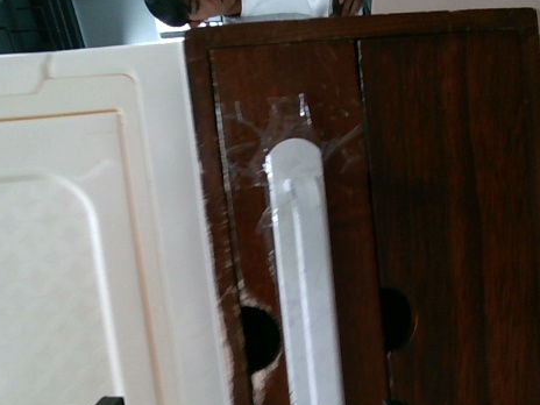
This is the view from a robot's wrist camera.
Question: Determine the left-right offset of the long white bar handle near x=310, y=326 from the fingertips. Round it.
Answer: 3 centimetres to the right

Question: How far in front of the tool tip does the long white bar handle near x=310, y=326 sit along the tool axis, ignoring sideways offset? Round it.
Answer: Approx. 8 centimetres

